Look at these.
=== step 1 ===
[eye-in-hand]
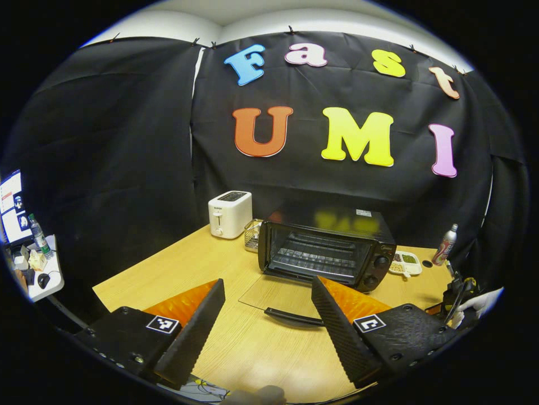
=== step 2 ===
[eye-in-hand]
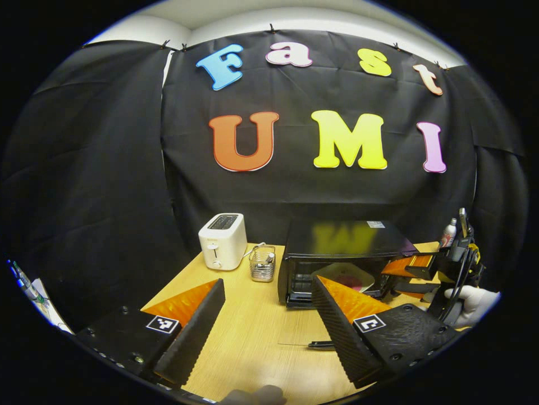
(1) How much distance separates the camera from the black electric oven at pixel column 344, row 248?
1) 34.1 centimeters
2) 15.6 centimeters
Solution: 1)
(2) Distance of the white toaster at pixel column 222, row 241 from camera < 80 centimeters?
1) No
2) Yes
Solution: 2)
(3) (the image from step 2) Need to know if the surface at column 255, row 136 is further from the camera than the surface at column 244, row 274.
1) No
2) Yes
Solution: 2)
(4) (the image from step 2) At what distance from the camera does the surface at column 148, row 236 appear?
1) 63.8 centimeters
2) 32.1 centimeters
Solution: 1)
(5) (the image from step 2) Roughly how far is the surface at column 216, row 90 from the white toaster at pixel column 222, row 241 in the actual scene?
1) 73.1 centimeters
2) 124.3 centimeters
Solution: 1)
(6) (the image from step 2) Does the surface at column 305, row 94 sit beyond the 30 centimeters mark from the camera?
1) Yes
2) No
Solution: 1)
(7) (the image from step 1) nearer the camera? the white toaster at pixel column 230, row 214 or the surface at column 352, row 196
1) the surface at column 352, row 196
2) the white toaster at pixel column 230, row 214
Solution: 2)
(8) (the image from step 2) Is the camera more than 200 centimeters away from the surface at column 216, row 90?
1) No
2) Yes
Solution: 1)
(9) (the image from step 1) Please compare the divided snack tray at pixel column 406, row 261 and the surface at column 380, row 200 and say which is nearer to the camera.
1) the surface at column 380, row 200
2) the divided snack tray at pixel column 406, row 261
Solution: 2)
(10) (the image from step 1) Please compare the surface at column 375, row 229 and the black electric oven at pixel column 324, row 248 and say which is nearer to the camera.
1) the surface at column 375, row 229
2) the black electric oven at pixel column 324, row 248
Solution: 1)
